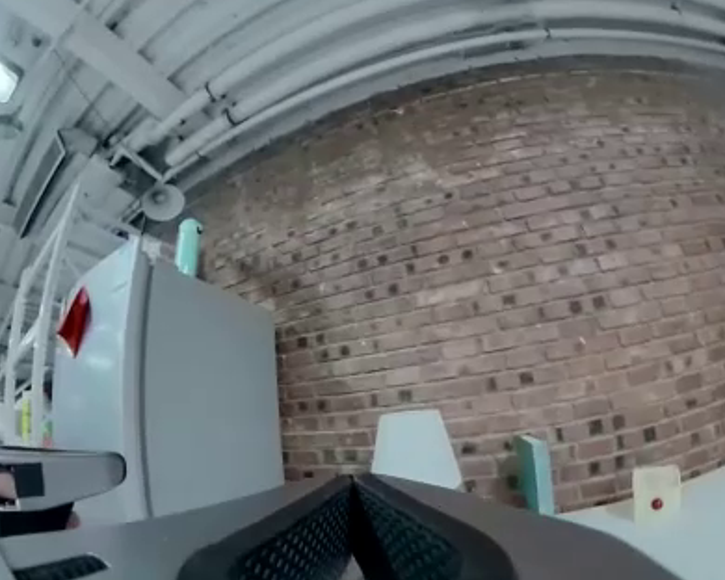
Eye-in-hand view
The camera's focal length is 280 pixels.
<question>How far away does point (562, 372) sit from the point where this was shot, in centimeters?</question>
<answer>about 63.9 centimeters</answer>
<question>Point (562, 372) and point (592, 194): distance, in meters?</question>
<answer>about 0.590 meters</answer>
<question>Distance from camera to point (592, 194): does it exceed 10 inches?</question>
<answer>yep</answer>
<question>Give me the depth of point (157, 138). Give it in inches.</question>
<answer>about 44.1 inches</answer>
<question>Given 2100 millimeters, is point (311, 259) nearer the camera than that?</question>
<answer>yep</answer>
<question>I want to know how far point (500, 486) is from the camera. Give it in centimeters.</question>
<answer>about 59.0 centimeters</answer>
